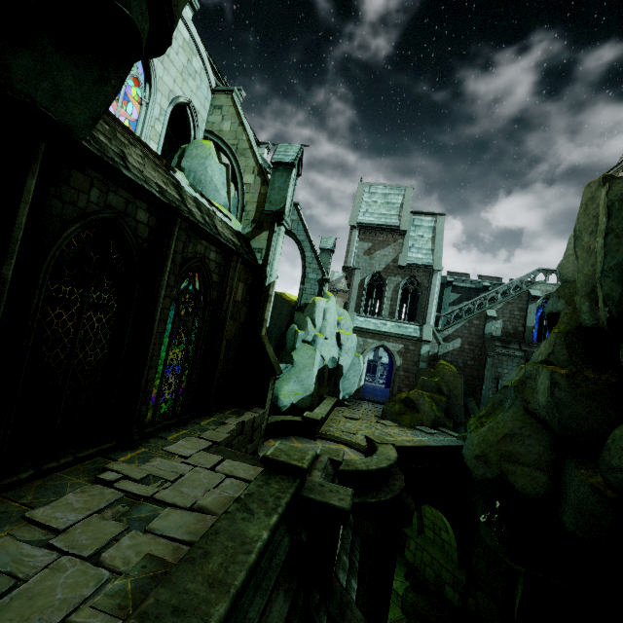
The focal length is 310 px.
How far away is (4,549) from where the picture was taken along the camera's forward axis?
12.7 feet

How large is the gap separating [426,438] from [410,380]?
29.7 feet

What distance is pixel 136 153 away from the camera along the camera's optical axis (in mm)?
7457

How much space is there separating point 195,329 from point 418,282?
76.7 ft

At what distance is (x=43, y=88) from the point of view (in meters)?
3.26

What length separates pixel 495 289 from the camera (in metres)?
27.6

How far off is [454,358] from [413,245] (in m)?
11.1

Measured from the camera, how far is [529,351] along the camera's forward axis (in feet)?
84.8

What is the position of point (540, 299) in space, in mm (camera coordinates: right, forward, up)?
(19847, 26969, 1053)

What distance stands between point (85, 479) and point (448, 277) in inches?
1233

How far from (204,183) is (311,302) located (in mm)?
11885

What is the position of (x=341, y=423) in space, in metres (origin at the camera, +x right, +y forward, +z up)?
(1.74, 18.27, -6.59)

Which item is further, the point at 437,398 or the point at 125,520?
the point at 437,398

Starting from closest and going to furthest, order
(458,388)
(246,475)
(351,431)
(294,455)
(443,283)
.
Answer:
(294,455) → (246,475) → (351,431) → (458,388) → (443,283)

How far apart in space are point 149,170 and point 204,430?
716 centimetres

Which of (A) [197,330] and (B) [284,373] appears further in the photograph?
(B) [284,373]

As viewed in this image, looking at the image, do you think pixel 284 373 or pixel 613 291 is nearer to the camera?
pixel 613 291

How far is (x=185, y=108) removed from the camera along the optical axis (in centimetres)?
1353

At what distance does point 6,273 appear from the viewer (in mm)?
4375

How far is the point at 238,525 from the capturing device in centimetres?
404

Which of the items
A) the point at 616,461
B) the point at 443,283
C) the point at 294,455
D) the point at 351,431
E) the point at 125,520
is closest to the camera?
the point at 125,520

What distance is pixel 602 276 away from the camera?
954 cm

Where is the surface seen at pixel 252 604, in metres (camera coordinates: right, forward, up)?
(-0.74, 3.92, -3.68)
